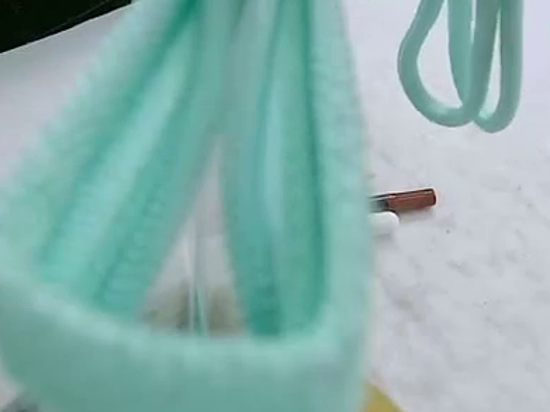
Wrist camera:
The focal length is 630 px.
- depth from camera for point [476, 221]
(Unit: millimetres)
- 319 millimetres
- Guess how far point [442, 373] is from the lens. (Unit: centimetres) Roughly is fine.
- 27 centimetres
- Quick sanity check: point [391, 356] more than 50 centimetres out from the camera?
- no
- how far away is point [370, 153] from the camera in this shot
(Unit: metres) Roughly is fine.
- 0.36 metres
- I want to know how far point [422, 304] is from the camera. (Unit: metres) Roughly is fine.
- 0.29 metres
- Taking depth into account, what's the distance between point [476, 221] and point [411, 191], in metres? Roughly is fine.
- 0.03 metres
